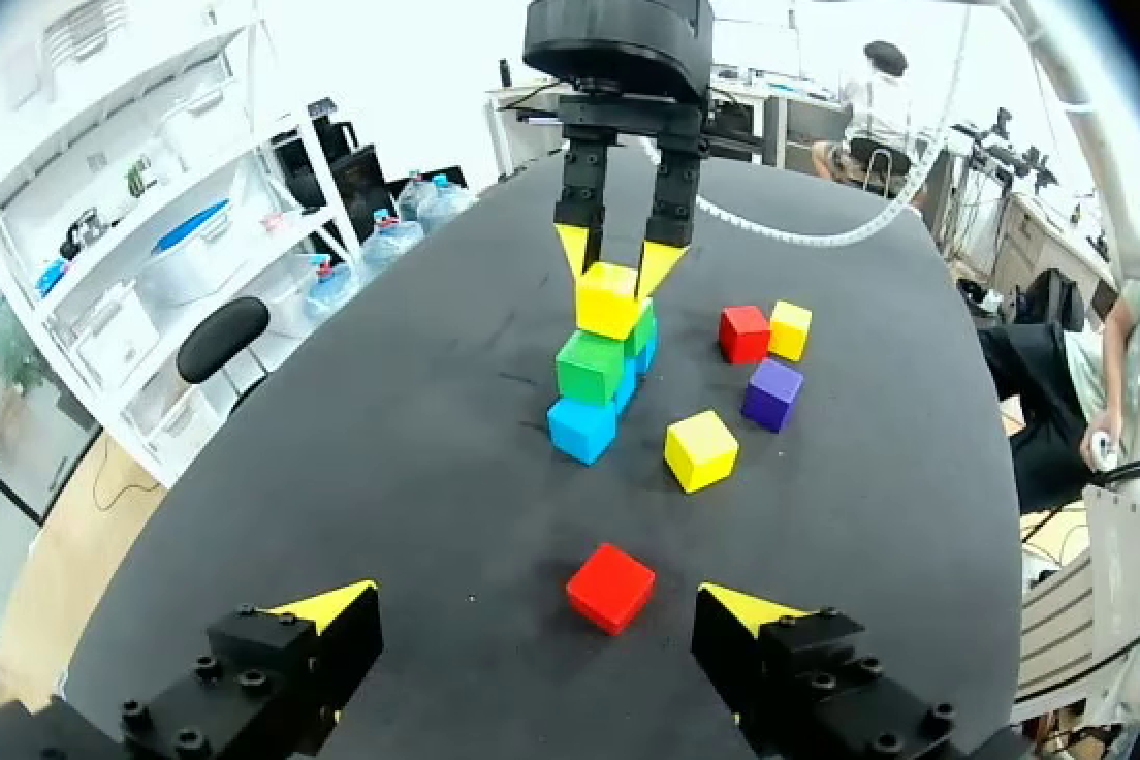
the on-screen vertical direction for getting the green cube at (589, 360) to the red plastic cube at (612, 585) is down
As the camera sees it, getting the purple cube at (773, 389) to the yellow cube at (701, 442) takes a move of 6cm left, 3cm down and 1cm back.
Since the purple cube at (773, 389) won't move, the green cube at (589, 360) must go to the right in the image to meet it.
